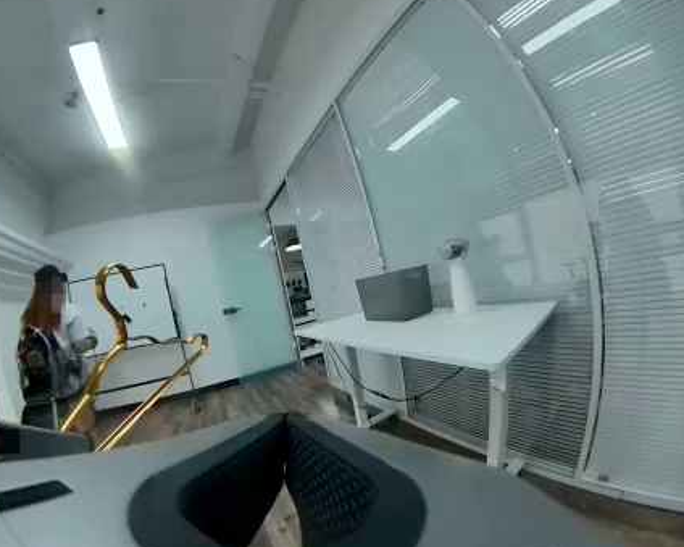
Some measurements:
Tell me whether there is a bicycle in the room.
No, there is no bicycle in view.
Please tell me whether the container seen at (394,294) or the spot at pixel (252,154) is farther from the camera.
the spot at pixel (252,154)
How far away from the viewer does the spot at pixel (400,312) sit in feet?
3.8 ft
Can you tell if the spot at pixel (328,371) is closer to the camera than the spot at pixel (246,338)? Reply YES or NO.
YES
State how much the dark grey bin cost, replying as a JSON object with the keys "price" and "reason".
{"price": null, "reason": "The photo doesn't show what the bin cost."}
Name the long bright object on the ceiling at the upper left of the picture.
A ceiling light
